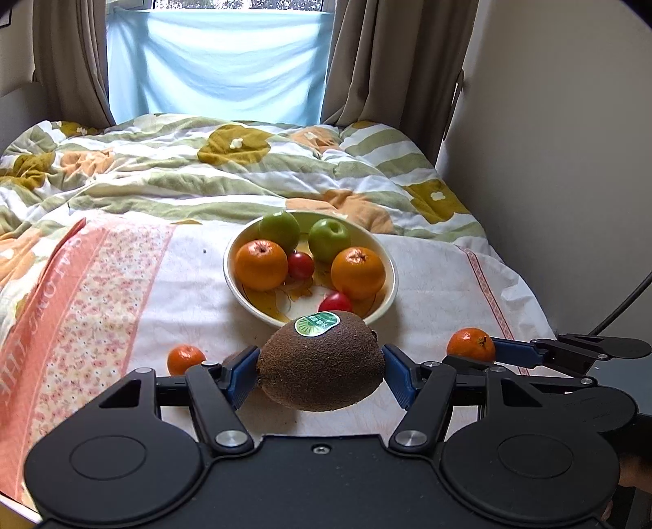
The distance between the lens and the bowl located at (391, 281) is 34.6 centimetres.
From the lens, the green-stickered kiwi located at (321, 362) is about 12.1 centimetres away.
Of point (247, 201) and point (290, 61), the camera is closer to point (247, 201).
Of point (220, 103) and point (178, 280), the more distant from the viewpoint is point (220, 103).
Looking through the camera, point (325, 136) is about 116.1 centimetres away.
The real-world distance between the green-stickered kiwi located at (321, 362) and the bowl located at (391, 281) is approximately 24.1 centimetres.
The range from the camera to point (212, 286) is 34.1 centimetres.
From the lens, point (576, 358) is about 14.3 centimetres away.
